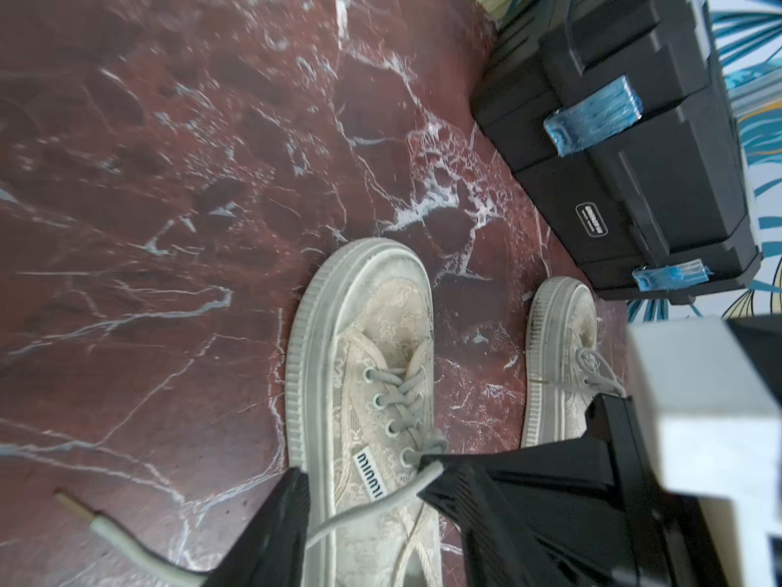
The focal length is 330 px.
The marble at pixel 157,151 should sit in the middle of the final image. Adding canvas is not allowed, only trimming: which side, right or left?
Right.

If this photo were mirrored horizontally, on which side of the gripper would the marble at pixel 157,151 appear, right or left?
Right.

